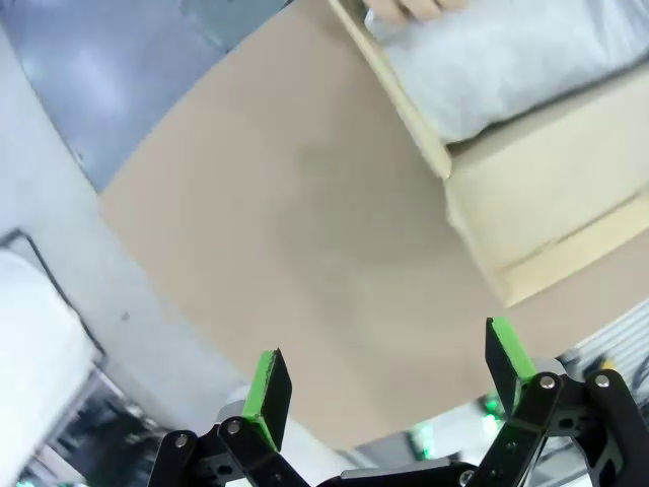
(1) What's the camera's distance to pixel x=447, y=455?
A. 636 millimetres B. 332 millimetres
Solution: A
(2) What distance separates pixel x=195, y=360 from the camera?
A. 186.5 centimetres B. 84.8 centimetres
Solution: A
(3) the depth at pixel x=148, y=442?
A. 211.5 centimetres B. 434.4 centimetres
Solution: A
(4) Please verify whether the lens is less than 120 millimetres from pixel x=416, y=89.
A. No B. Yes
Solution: A
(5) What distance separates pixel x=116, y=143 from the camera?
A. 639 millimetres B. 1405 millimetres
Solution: B
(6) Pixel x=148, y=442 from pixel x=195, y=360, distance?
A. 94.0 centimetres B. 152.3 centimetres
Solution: A
